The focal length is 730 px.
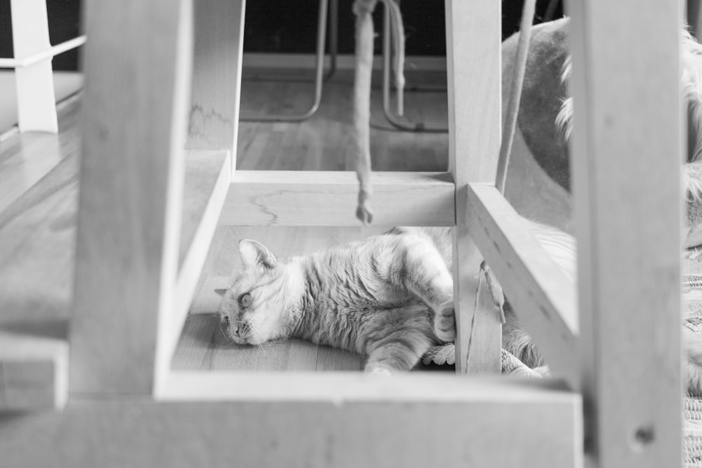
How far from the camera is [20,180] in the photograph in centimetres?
182

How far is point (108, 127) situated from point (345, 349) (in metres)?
0.85

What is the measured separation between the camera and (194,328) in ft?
4.12

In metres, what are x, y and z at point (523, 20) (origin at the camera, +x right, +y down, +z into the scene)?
(0.14, -0.17, 0.59)

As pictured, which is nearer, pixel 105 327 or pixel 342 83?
pixel 105 327

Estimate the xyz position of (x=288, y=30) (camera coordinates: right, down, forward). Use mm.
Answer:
(-332, -1087, 3877)

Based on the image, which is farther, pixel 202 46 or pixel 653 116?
pixel 202 46

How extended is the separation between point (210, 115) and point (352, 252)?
465 mm

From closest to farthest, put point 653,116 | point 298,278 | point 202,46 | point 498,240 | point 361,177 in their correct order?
point 653,116 < point 361,177 < point 498,240 < point 202,46 < point 298,278

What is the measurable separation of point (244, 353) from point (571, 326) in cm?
76

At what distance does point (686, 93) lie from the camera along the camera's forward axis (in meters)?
1.37

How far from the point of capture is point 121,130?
1.36ft

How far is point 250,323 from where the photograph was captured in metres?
1.21

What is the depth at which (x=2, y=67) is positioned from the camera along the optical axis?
265cm

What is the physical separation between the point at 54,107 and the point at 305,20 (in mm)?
1817

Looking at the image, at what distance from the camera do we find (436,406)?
1.44ft

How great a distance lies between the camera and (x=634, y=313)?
1.45 feet

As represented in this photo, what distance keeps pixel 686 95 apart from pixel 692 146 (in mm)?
183

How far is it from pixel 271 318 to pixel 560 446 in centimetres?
86

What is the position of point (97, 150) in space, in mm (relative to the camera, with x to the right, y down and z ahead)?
(-146, -48, 417)

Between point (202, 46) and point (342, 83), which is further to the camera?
point (342, 83)

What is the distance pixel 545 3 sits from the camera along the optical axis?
124 inches

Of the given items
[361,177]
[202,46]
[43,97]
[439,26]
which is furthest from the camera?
[439,26]
